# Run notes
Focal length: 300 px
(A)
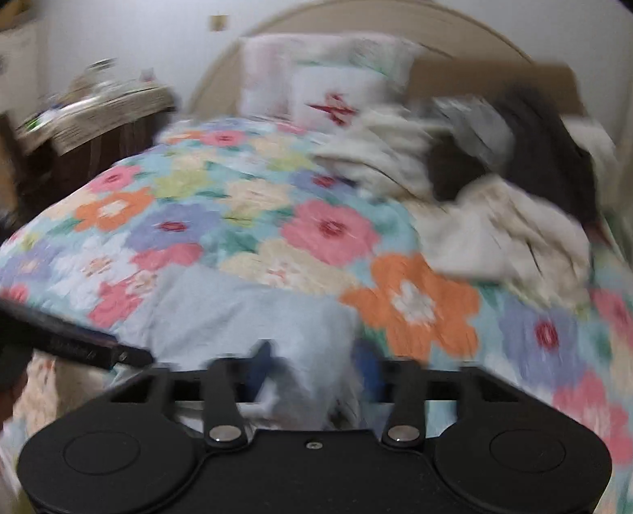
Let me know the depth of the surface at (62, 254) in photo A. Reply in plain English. 36.7 centimeters from the camera.
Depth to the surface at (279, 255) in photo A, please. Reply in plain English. Depth: 37.9 centimeters.
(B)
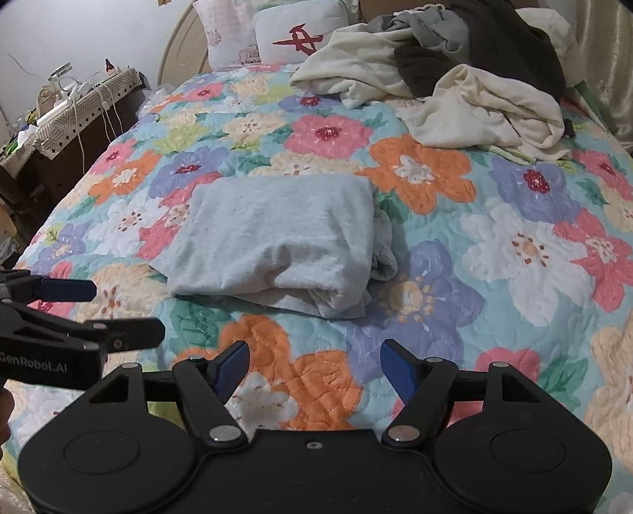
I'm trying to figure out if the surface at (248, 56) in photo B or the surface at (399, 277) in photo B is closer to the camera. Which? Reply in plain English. The surface at (399, 277) in photo B, it seems.
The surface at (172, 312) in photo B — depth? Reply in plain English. 24.8 centimeters from the camera.
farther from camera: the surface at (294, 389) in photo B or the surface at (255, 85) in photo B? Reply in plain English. The surface at (255, 85) in photo B is further.
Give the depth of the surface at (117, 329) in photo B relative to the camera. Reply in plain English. Around 12.8 centimeters.
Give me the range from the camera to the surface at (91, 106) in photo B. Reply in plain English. I'd say 96.1 centimeters.
